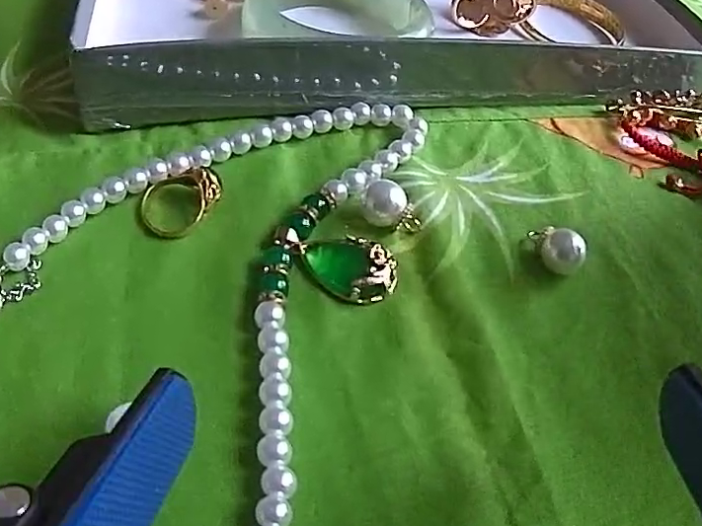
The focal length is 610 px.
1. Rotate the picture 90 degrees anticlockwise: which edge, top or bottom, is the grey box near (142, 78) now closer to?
bottom
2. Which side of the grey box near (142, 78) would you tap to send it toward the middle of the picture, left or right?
left
